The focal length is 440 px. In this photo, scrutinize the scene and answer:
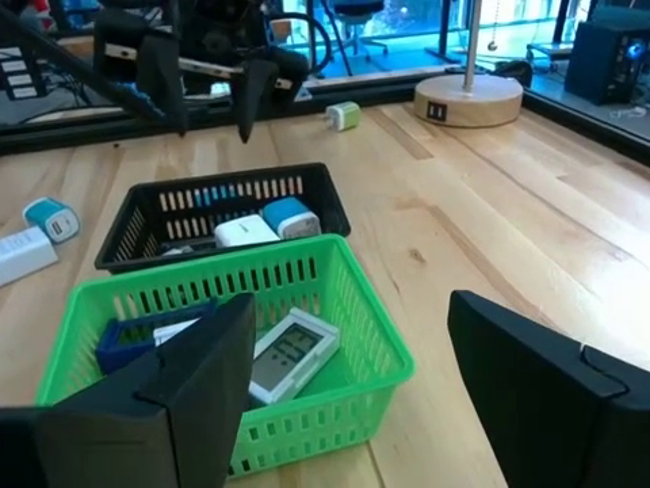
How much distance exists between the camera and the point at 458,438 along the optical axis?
213 millimetres

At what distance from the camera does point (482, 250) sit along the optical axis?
0.340 m

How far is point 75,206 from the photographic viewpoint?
0.439m

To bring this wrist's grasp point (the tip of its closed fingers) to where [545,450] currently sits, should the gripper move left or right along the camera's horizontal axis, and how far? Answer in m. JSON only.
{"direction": "right", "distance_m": 0.026}

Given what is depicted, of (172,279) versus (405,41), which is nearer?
(172,279)

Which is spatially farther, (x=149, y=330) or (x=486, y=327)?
(x=149, y=330)

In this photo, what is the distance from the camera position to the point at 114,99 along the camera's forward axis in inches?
22.24

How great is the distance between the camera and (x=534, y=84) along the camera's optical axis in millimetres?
3331

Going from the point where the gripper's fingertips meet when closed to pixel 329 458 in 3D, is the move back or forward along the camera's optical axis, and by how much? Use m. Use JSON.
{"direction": "forward", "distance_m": 0.098}

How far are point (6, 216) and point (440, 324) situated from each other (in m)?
0.423

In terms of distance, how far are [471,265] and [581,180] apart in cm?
18.6

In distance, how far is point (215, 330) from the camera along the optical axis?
83 mm

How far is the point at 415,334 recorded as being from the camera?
0.889 ft

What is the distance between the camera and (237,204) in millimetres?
357

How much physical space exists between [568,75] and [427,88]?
10.685ft

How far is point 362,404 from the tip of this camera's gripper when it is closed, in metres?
0.090

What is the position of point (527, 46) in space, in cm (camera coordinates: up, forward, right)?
(176.6, 394.0, 181.4)

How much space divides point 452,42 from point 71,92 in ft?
12.994

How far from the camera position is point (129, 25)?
13.73 inches

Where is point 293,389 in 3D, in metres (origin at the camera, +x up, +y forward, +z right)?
(-0.075, 0.229, -0.017)

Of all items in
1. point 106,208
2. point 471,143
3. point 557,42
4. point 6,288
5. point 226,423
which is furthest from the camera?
point 557,42

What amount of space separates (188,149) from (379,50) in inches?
172.11

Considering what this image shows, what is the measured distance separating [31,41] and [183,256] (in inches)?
17.48

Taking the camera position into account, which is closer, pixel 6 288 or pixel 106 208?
pixel 6 288

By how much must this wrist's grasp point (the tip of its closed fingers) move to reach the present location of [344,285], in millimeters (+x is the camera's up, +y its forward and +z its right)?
(-5, 141, 1)

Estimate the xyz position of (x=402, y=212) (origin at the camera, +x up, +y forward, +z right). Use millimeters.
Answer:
(28, 394, 69)

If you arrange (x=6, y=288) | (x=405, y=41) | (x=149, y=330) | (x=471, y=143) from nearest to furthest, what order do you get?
(x=149, y=330) → (x=6, y=288) → (x=471, y=143) → (x=405, y=41)
